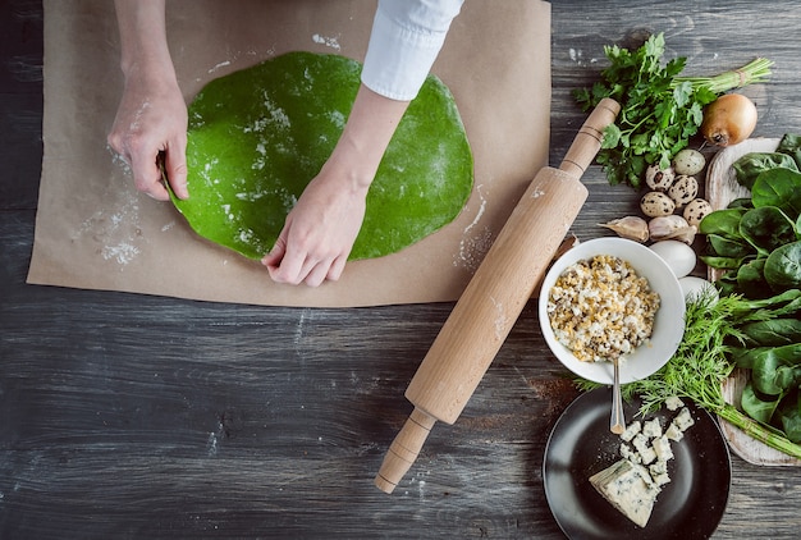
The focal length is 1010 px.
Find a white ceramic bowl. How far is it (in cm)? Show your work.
Pixel: (662, 320)
Endpoints: (599, 238), (645, 376)
Size in the image = sqrt((645 - 599)^2 + (376 - 238)^2) = 145 px
Physical size ≈ 14.2 cm
Depth = focal length * physical size / size in the image = 1010 * 14.2 / 145 = 98.9 cm
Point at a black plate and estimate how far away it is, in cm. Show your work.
Pixel: (602, 451)
Endpoints: (544, 461), (728, 489)
Size in the image = sqrt((728 - 544)^2 + (489 - 461)^2) = 186 px
Physical size ≈ 18.5 cm
Depth = focal length * physical size / size in the image = 1010 * 18.5 / 186 = 100.5 cm
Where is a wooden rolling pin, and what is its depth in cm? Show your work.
Pixel: (494, 298)
Endpoints: (383, 490), (613, 103)
Size in the image = sqrt((613 - 383)^2 + (490 - 103)^2) = 450 px
Physical size ≈ 43.4 cm
Depth = focal length * physical size / size in the image = 1010 * 43.4 / 450 = 97.4 cm
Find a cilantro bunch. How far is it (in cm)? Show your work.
Pixel: (655, 105)
Endpoints: (599, 154), (763, 59)
Size in the image = sqrt((763 - 599)^2 + (154 - 59)^2) = 190 px
Physical size ≈ 19.0 cm
Depth = focal length * physical size / size in the image = 1010 * 19.0 / 190 = 101.0 cm
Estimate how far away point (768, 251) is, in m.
1.001
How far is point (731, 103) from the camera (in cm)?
101.8
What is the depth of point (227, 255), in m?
1.025
